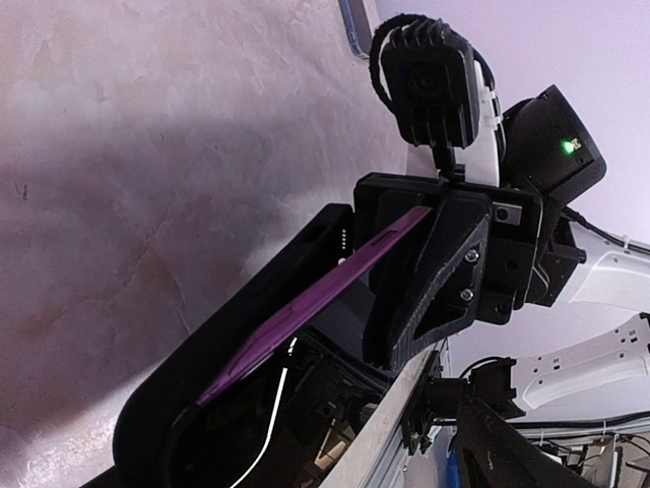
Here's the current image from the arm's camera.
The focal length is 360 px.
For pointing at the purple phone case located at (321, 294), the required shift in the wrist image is up.
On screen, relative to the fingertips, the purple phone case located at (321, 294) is higher.
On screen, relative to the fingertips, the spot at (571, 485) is lower.
